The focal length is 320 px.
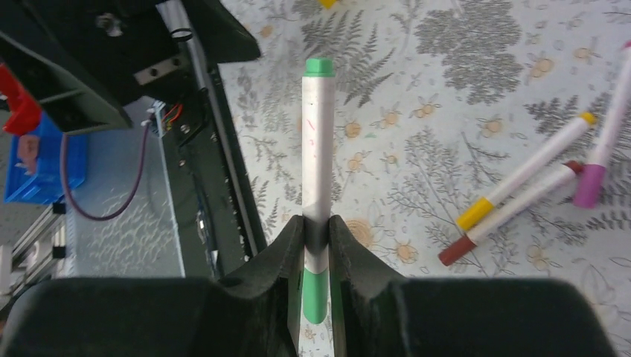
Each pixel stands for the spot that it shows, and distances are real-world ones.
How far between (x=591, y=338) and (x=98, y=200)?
785 mm

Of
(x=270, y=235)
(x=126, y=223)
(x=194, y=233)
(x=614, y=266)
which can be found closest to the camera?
(x=614, y=266)

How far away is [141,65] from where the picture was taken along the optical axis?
241 millimetres

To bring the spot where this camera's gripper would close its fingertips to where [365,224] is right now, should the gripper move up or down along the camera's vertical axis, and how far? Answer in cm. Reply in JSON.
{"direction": "down", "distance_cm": 2.4}

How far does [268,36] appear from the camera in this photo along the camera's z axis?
45.1cm

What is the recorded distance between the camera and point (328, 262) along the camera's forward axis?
0.495 ft

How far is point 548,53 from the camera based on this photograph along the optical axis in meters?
0.259

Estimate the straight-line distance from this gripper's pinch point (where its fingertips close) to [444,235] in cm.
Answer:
17.3

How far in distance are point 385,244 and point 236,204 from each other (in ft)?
0.704

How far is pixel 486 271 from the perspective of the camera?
0.843 ft

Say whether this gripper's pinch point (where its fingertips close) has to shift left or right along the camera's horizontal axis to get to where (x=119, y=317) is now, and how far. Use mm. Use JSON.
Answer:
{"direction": "left", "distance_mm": 19}

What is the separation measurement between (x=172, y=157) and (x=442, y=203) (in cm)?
42.9

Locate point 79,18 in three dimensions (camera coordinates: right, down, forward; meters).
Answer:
(-0.158, -0.108, 0.211)

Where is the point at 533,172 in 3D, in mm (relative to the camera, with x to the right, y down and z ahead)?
(166, -7, 245)

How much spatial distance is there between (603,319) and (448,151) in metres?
0.160

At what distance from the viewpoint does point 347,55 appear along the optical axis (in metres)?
0.370

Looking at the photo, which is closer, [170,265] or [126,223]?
[170,265]

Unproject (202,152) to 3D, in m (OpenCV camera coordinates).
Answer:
(-0.176, -0.045, 0.486)

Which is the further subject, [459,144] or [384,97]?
[384,97]

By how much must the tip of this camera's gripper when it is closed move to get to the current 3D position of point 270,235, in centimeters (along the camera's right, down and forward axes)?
(-5.7, 4.6, 23.8)

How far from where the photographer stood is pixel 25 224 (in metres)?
0.866

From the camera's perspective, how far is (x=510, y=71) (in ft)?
0.894

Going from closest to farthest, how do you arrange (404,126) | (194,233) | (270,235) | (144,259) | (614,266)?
(614,266) → (404,126) → (270,235) → (194,233) → (144,259)

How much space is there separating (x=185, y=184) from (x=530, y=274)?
0.448 meters

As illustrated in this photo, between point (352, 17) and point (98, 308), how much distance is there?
0.405m

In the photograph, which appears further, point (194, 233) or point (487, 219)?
point (194, 233)

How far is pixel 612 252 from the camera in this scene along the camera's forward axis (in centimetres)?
21.8
